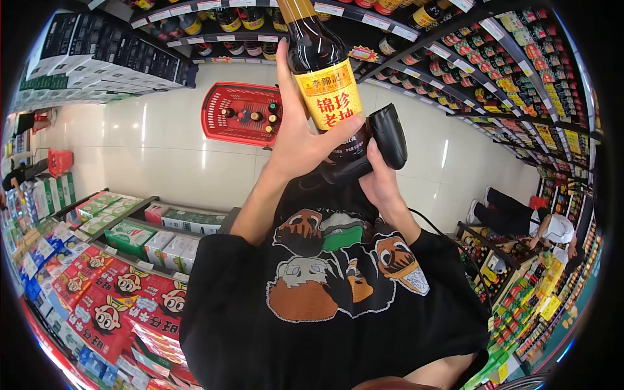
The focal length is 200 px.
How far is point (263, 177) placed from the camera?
274mm

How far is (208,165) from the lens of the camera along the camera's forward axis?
338.0 centimetres

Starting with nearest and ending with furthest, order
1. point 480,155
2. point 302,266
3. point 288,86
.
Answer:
point 288,86 < point 302,266 < point 480,155

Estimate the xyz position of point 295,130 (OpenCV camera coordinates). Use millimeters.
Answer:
(-10, -64, 214)

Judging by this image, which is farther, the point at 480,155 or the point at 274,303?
the point at 480,155

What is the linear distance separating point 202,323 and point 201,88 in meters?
1.48

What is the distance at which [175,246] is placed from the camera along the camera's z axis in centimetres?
80.1

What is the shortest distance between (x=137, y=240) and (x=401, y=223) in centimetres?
113.4

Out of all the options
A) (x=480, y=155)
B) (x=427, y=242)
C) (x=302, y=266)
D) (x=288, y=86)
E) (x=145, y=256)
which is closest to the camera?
(x=288, y=86)

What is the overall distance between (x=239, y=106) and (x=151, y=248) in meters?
0.95

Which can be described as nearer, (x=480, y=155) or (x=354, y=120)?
(x=354, y=120)

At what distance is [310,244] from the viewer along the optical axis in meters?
0.31

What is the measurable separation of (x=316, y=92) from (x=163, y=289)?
79.6 centimetres

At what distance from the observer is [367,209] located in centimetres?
43.5

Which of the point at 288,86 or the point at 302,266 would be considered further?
the point at 302,266

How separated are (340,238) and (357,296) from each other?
0.12m

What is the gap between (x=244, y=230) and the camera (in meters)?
0.33

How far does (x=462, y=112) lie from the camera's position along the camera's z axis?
108.5 cm

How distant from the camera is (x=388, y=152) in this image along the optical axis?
245mm

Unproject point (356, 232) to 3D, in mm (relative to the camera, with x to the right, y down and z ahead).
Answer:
(85, 70, 315)

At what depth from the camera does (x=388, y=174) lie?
0.27m

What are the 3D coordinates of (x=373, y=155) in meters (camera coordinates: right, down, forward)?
(0.088, -0.043, 0.243)

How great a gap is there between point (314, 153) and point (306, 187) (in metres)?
0.23
